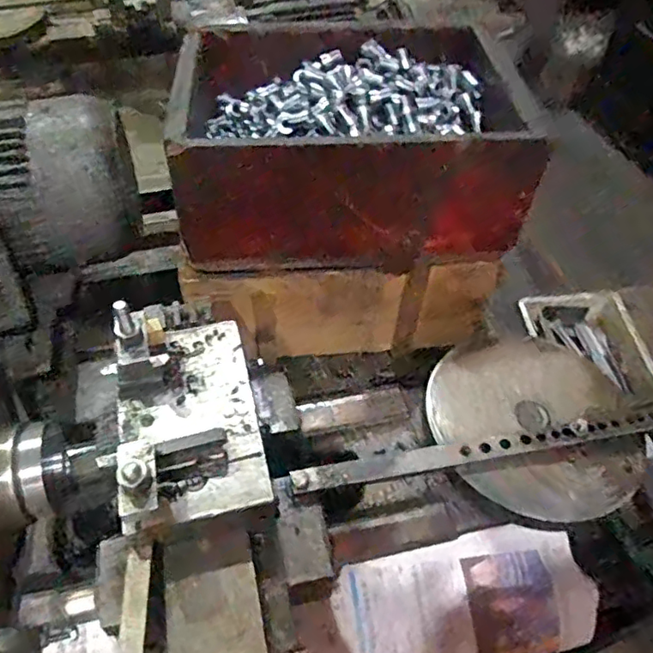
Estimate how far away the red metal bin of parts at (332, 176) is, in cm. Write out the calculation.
Edges: (164, 152), (551, 147)
True span ≈ 42.9 cm
Span in pixels = √((551 - 164)² + (152 - 147)²) = 387 px
Focal length ≈ 590 px
Depth = focal length × true span / span in pixels = 590 × 42.9 / 387 = 65.4 cm
